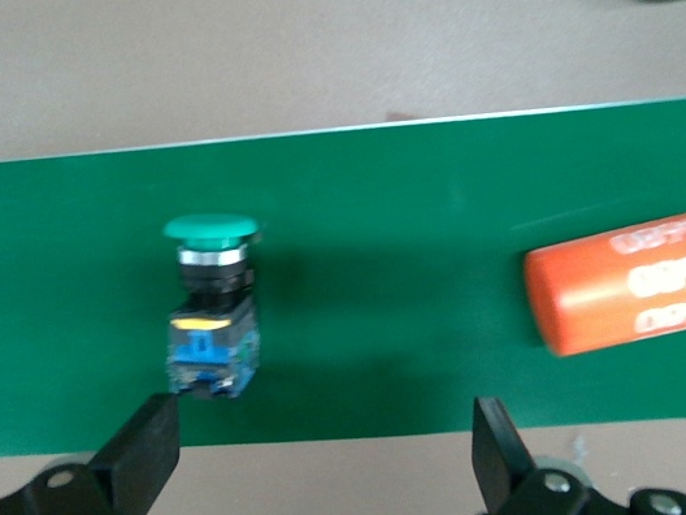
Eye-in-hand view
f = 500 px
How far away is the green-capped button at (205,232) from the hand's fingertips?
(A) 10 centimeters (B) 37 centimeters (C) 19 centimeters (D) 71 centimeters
(A)

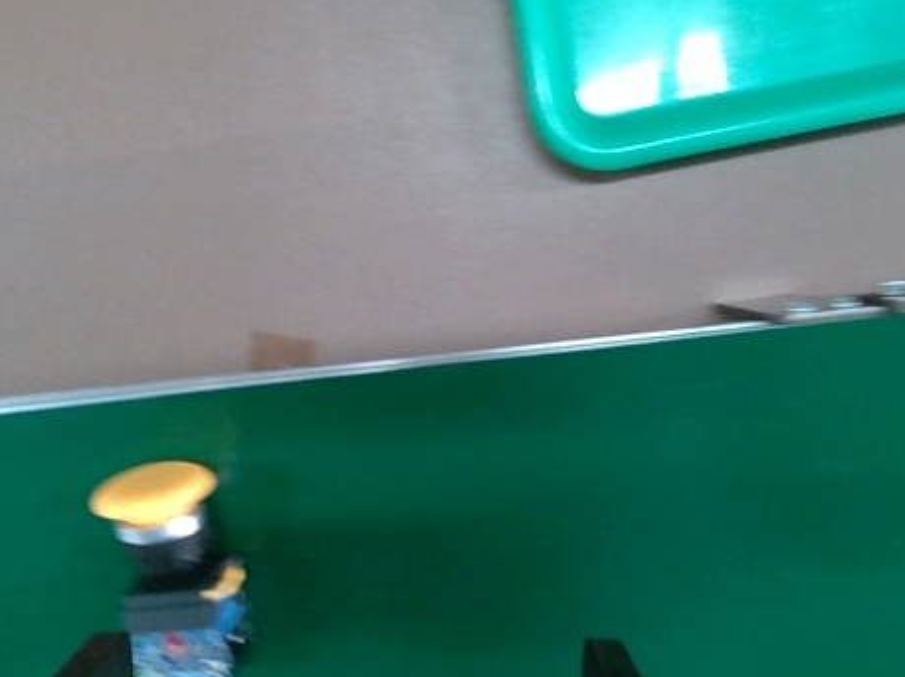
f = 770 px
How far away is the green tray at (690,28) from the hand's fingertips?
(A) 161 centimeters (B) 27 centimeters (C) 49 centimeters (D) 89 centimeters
(B)

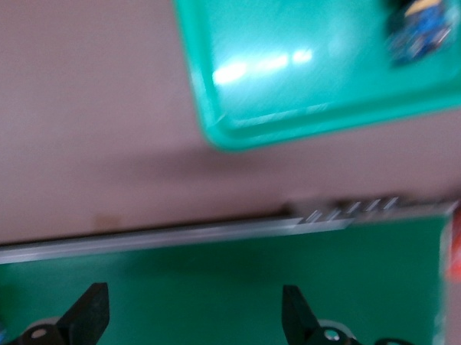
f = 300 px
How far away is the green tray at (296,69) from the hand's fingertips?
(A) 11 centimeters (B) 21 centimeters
(B)

